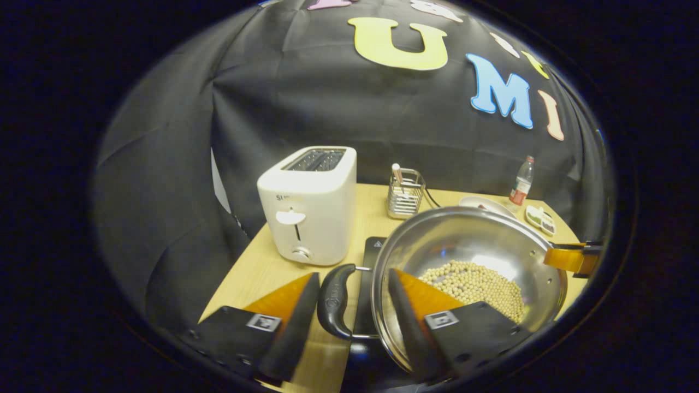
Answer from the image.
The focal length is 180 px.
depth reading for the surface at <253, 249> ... 12.2 in
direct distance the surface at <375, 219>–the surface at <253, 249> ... 11.9 in
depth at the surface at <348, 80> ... 15.6 in
